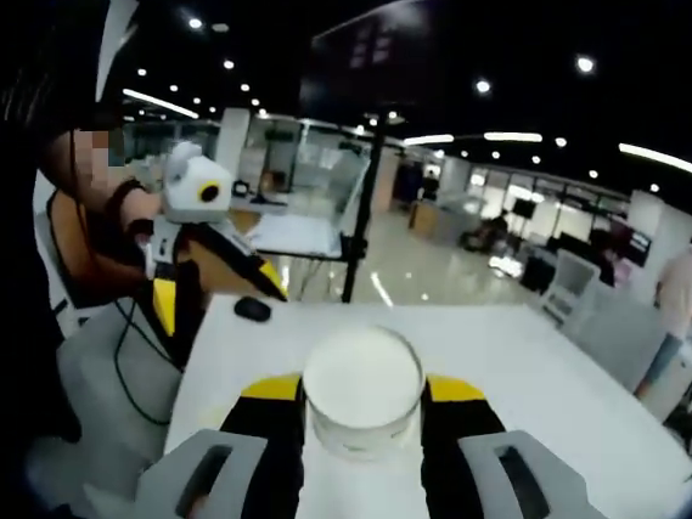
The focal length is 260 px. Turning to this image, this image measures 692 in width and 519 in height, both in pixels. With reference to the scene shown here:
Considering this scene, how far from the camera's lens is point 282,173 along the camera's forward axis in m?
5.467

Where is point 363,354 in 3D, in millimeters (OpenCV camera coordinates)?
(7, 43, 111)

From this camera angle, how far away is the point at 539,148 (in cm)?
397.1

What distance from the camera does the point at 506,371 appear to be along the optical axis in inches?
20.53

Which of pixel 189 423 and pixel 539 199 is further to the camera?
pixel 539 199

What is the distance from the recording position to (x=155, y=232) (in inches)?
8.76

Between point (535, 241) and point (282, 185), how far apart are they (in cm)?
547.1

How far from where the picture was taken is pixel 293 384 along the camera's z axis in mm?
97

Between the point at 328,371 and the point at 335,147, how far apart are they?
5.803 m

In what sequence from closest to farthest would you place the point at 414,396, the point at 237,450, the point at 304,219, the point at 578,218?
the point at 237,450 → the point at 414,396 → the point at 304,219 → the point at 578,218

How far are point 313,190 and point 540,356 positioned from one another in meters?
5.200

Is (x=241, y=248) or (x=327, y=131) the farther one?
(x=327, y=131)

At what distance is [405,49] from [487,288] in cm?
371.1

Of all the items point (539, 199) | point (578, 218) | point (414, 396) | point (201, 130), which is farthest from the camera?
point (201, 130)

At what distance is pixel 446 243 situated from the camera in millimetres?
4953

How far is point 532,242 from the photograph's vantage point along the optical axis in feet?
13.353

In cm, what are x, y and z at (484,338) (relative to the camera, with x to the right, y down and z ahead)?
(41.1, 23.6, 66.8)

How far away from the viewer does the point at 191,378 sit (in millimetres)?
363

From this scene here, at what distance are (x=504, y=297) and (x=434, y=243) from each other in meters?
2.089

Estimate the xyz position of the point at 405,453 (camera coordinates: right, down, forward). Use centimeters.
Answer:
(8.7, 29.8, 30.7)

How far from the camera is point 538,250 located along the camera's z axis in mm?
3724

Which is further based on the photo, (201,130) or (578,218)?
(201,130)

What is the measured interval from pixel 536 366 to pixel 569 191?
17.619 feet
